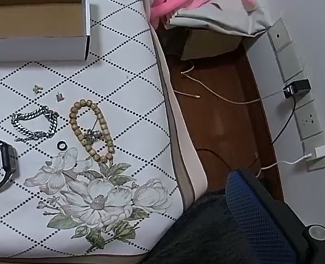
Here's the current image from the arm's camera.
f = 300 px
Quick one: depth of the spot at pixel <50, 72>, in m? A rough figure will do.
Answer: 0.41
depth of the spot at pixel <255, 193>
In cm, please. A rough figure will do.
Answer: 10
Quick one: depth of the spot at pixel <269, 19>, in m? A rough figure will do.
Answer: 0.83
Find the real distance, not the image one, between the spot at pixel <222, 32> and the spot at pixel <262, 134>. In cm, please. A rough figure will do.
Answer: 36
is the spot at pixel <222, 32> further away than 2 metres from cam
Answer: No.
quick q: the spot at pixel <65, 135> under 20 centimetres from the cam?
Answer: No.
